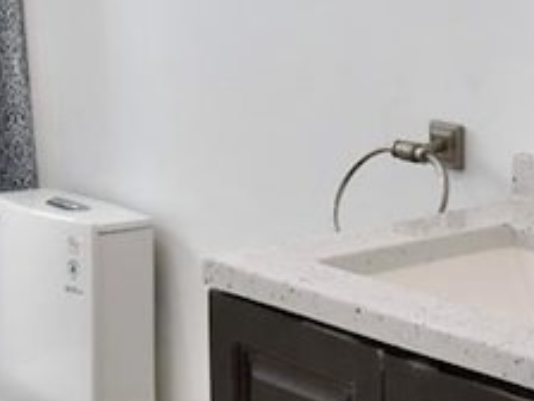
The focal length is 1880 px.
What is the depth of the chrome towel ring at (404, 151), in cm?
263.1
